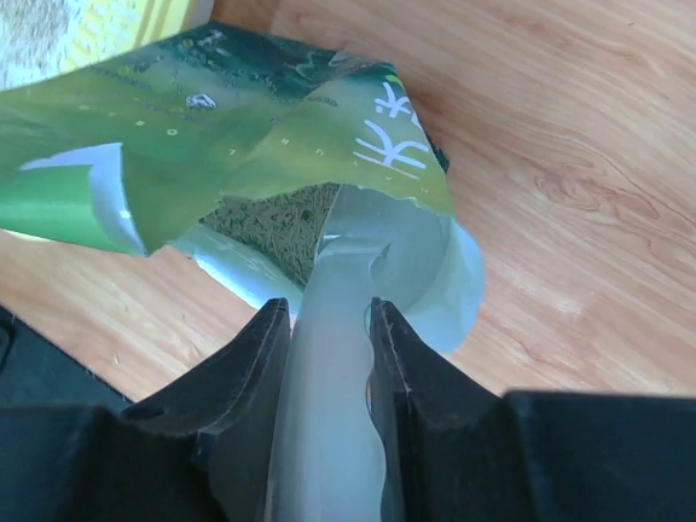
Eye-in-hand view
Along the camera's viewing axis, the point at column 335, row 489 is 10.1 centimeters out.
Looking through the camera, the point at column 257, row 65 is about 26.7 centimeters away.
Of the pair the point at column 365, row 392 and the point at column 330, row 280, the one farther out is the point at column 330, row 280.
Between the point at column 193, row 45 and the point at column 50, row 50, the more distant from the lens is the point at column 50, row 50.
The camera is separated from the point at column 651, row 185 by 35.0 centimeters.
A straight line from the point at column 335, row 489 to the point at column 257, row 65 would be 22.6 centimeters long.
